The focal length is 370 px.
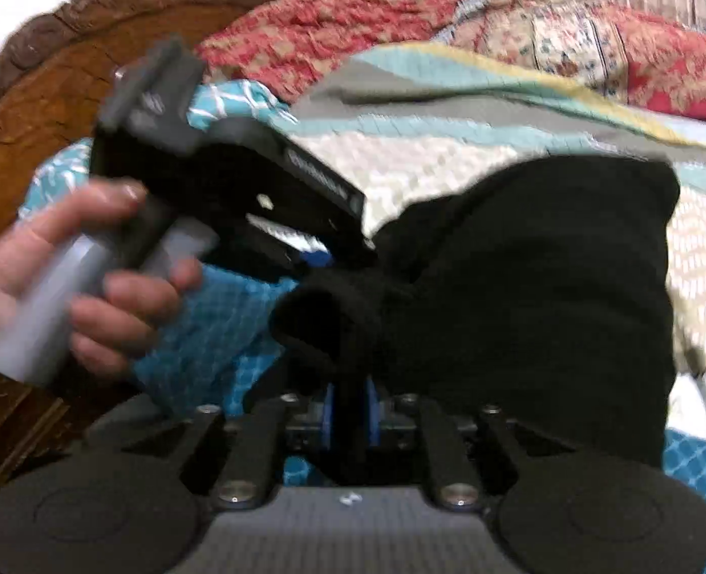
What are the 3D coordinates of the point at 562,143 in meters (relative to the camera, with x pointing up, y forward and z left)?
(0.171, 0.382, -0.250)

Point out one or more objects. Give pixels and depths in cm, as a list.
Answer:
- carved wooden headboard [52, 84]: 61.6 cm

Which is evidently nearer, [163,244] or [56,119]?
[163,244]

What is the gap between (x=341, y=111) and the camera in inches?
26.46

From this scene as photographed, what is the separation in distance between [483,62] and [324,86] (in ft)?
1.095

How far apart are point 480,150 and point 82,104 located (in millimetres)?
930

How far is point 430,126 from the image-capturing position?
49.6cm

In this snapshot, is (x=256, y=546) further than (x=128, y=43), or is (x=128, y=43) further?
(x=128, y=43)

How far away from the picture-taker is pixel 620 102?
434mm

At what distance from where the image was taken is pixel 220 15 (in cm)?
91.5

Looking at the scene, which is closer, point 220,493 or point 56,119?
point 220,493

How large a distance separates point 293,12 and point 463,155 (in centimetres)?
85.1

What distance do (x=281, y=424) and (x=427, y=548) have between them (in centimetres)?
4.8

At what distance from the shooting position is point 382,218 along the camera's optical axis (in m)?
0.312

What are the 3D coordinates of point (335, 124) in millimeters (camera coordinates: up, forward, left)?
(279, 613, 30)

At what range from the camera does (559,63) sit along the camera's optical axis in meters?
0.462

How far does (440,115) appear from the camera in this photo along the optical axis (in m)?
0.534

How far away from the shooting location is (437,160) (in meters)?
0.398
